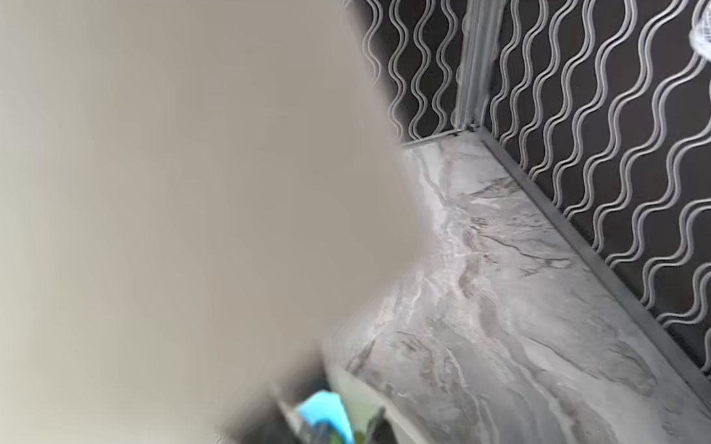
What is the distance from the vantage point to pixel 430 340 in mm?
479

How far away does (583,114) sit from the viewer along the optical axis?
1.785 feet

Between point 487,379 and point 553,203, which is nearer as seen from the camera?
point 487,379

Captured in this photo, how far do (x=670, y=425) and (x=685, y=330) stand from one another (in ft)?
0.364

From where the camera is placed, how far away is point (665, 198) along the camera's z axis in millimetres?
466

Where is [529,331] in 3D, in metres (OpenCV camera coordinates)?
(0.186, 0.109, 0.480)

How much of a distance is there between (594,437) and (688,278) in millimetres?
187

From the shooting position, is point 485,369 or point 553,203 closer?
point 485,369

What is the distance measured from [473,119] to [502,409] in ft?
1.555

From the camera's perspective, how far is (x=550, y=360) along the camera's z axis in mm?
458

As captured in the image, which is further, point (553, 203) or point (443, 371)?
point (553, 203)

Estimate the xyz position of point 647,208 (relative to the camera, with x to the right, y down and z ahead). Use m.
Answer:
(0.321, -0.015, 0.488)

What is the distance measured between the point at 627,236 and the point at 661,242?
1.67 inches

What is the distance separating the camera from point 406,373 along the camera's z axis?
0.456 m

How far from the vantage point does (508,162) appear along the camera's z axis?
2.253 ft

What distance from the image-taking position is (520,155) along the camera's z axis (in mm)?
682

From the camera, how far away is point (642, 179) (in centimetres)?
48.6

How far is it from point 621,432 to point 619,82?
1.103ft

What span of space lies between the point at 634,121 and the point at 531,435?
12.79 inches

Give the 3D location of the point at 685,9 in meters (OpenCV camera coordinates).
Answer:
(0.304, -0.184, 0.398)

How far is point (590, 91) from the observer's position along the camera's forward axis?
52.4 centimetres
